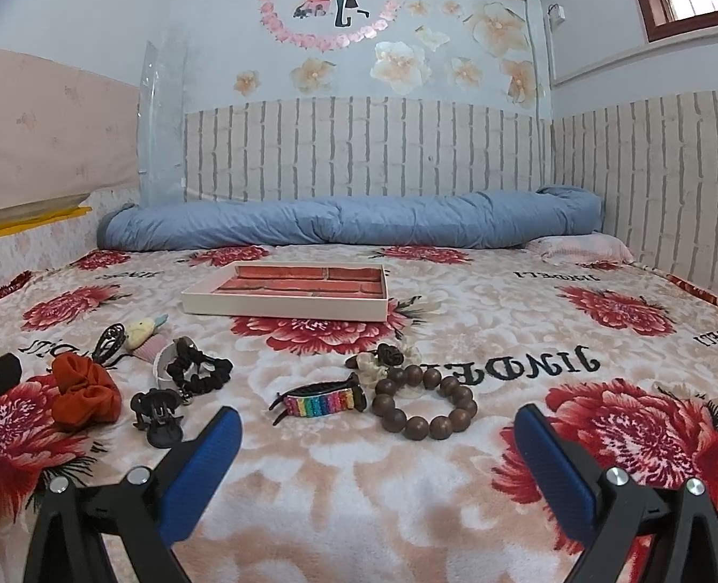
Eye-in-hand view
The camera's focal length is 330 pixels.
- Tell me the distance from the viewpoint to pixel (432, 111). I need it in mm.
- About 1345 millimetres from the camera.
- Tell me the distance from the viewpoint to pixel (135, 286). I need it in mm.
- About 642 millimetres from the camera.
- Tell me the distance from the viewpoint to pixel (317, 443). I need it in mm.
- About 225 millimetres from the camera.
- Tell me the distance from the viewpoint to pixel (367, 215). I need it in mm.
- About 1079 millimetres from the camera.
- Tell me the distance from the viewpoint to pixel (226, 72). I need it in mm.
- About 1257 millimetres from the camera.
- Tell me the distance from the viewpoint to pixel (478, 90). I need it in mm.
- About 1304 millimetres from the camera.
